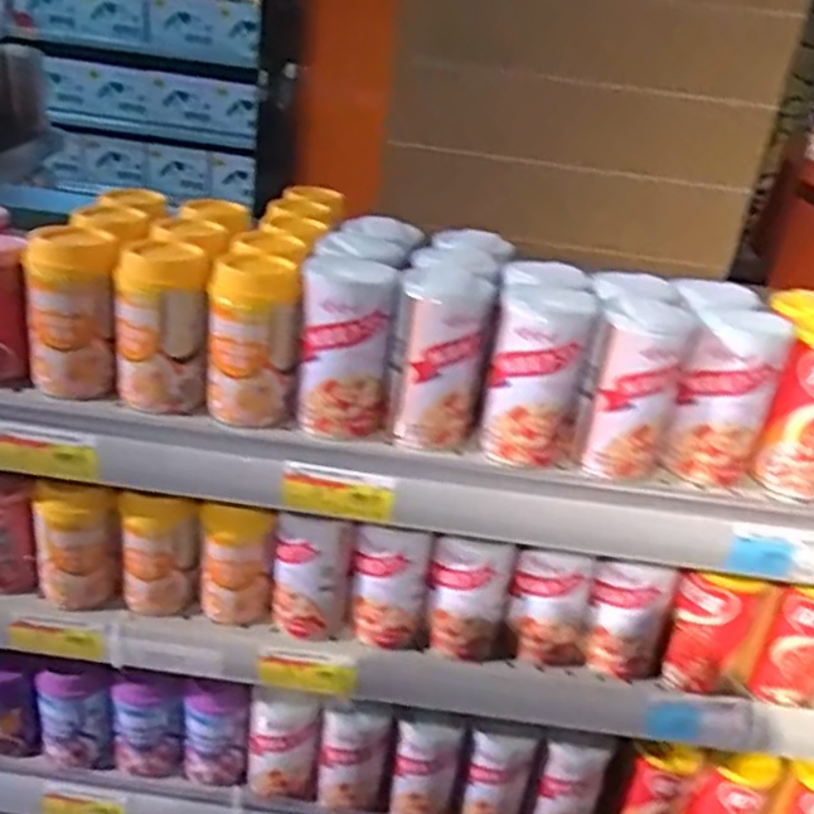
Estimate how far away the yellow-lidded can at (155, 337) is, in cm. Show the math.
Edges: (161, 240), (161, 414)
Physical span: about 12.9 cm
Apparent span = 414 - 240 = 174 px
Focal length: about 800 px
Distance from the camera = focal length * physical span / apparent span = 800 * 12.9 / 174 = 59.3 cm
